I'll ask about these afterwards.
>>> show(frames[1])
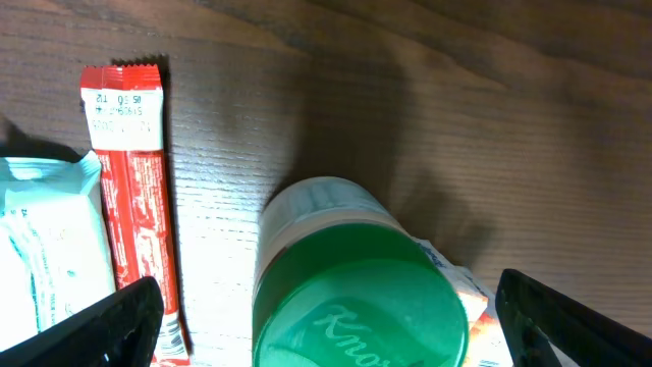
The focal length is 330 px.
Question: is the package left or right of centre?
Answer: left

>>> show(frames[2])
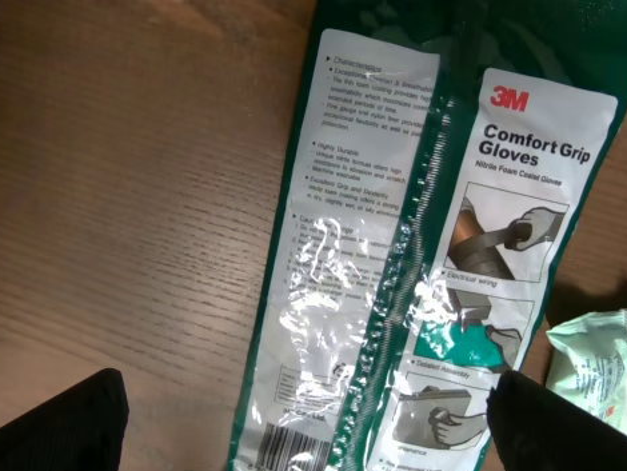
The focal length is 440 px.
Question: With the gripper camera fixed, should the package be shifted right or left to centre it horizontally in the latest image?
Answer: left

